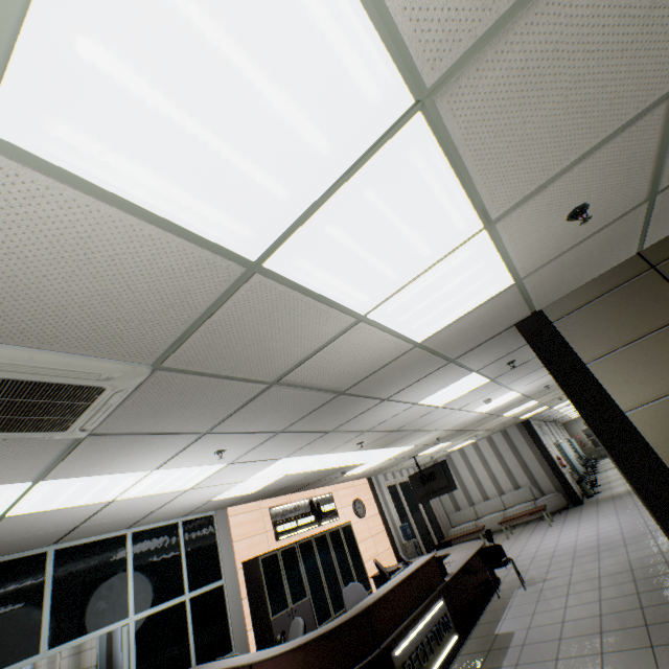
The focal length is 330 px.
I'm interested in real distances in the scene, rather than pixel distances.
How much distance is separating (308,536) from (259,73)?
8.78m

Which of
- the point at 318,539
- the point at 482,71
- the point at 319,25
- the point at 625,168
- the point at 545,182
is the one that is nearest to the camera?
the point at 319,25

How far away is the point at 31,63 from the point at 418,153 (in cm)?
127

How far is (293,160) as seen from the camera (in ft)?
4.19

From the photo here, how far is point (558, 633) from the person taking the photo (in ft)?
14.7

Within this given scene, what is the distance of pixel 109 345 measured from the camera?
1.79 m

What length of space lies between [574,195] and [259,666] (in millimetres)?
5463

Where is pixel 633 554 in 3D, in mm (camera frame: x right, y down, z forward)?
(5403, 3970, 6035)

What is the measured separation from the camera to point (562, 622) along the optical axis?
4723mm

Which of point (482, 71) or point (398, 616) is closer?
point (482, 71)

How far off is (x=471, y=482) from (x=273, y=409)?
1397cm

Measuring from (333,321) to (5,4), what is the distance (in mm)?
1874

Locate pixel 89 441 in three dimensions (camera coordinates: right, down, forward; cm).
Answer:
(-192, 84, 262)

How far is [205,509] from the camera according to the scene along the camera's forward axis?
662cm

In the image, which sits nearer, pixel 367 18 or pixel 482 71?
pixel 367 18

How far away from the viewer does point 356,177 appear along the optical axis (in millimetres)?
1435

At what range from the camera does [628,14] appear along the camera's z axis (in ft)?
4.07

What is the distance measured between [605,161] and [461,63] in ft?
4.21

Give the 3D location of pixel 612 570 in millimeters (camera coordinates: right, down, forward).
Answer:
(4777, 4057, 5758)

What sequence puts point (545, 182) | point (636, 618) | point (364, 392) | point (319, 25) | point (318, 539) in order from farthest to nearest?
point (318, 539), point (636, 618), point (364, 392), point (545, 182), point (319, 25)

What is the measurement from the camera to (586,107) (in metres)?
1.53

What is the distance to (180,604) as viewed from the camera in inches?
226

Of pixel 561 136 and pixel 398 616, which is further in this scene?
pixel 398 616
